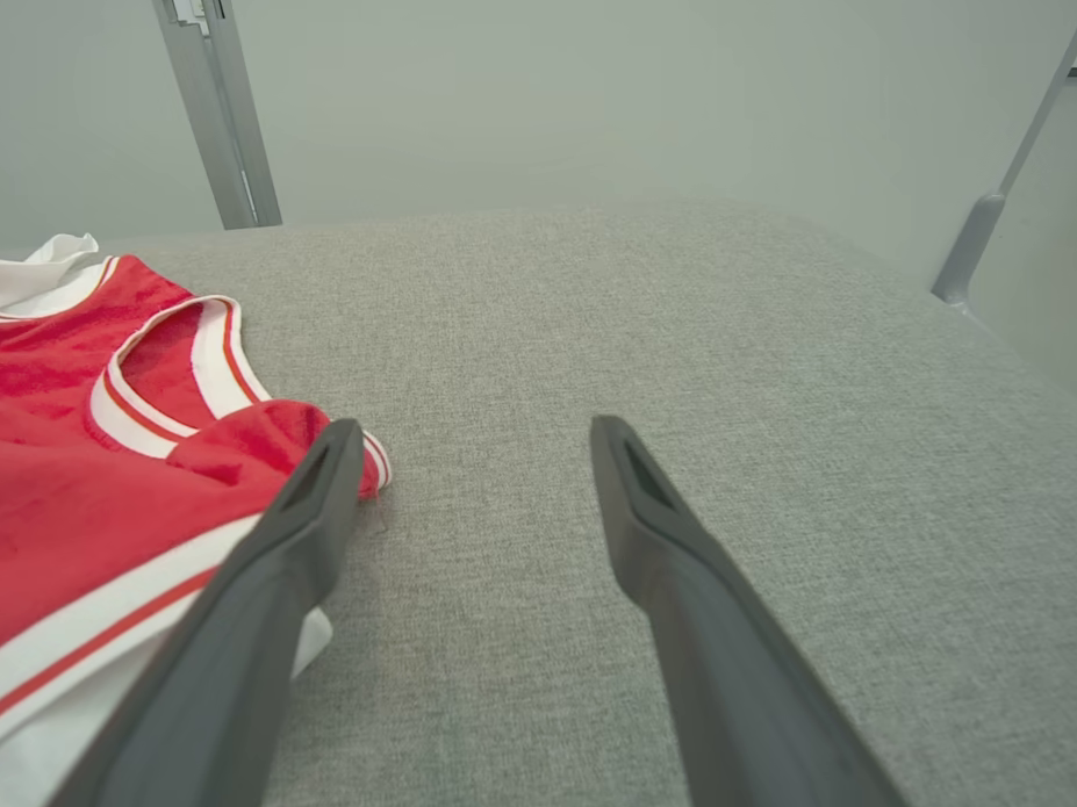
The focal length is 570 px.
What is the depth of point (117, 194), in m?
0.678
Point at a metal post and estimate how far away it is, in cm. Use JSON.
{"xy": [210, 100], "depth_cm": 62.6}
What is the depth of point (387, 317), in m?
0.293
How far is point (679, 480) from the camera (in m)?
0.206
